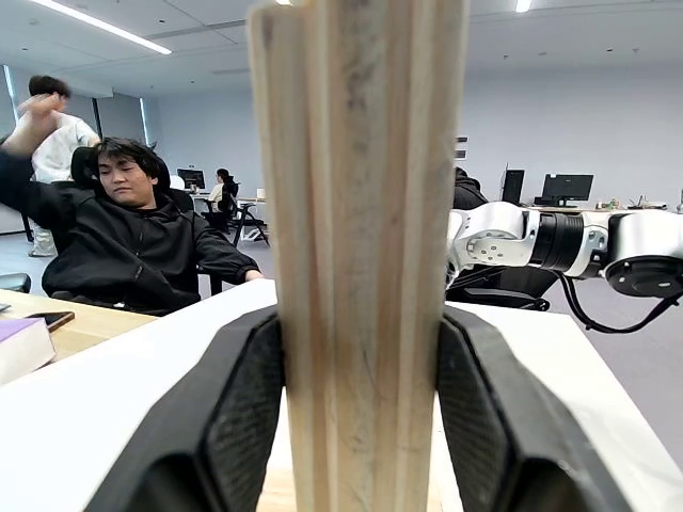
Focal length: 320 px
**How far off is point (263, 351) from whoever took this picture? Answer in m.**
About 0.076 meters.

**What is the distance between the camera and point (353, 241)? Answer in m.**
About 0.074 meters.

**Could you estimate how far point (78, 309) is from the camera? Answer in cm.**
About 63.2 centimeters.

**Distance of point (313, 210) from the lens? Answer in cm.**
About 7.5 centimeters.

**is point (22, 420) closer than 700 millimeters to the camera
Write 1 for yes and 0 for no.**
1

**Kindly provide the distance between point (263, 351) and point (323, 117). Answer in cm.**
About 5.4 centimeters.

